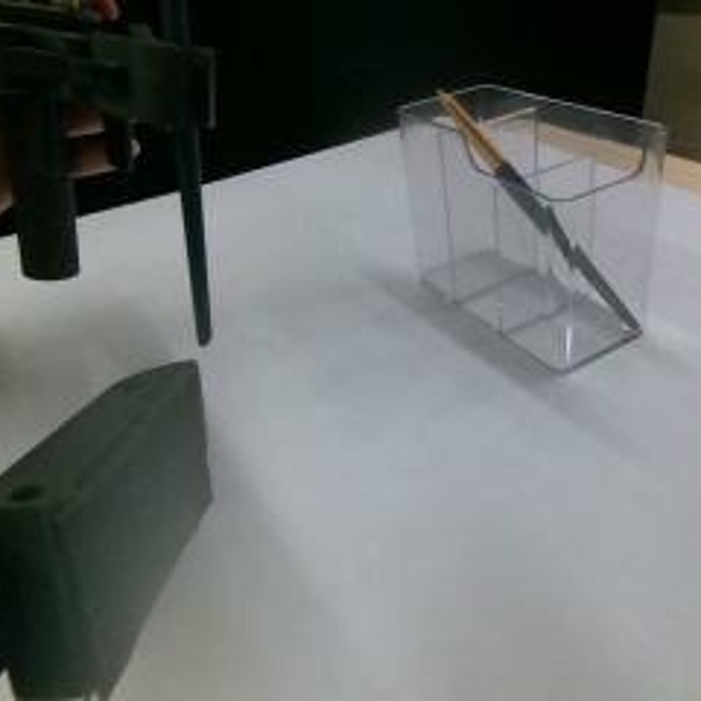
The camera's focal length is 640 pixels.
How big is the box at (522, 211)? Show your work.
Physical size: about 12.3 cm
Endpoints: (508, 340), (535, 97)
Apparent size = sqrt((535 - 508)^2 + (340 - 97)^2) = 244 px
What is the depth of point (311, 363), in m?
0.321
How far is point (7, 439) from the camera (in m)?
0.299
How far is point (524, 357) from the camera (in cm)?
30.6
